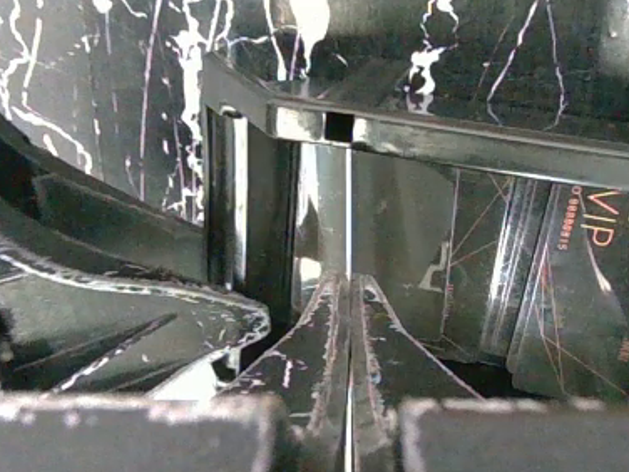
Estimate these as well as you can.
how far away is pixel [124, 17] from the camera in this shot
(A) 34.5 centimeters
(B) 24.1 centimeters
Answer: (B) 24.1 centimeters
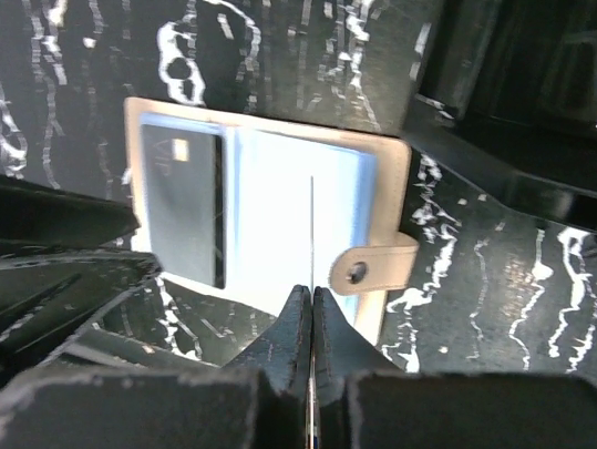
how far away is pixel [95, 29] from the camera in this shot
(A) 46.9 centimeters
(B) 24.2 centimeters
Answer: (B) 24.2 centimeters
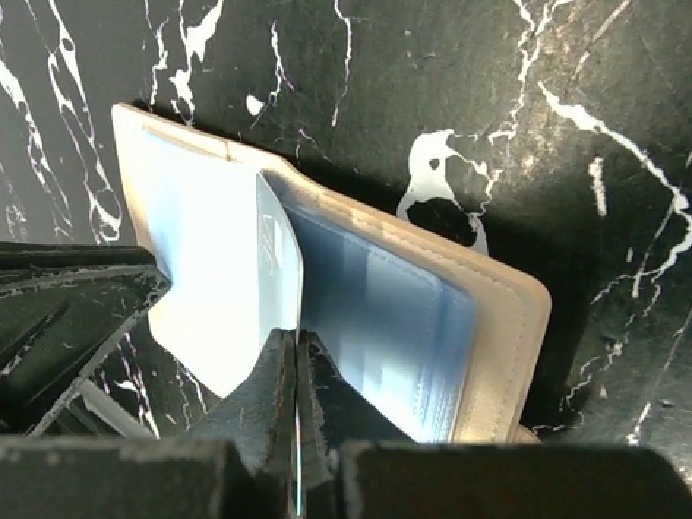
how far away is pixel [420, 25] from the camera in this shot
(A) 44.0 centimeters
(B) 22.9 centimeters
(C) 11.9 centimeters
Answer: (C) 11.9 centimeters
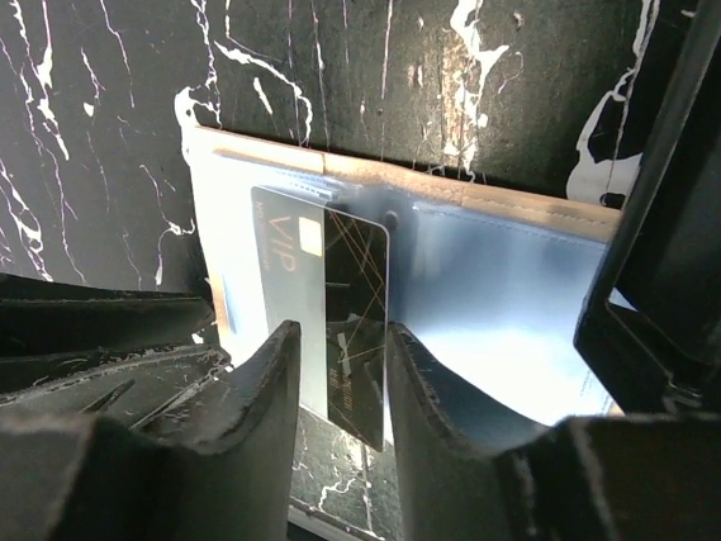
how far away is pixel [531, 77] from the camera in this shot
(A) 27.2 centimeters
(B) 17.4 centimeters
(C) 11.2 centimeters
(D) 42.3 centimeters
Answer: (C) 11.2 centimeters
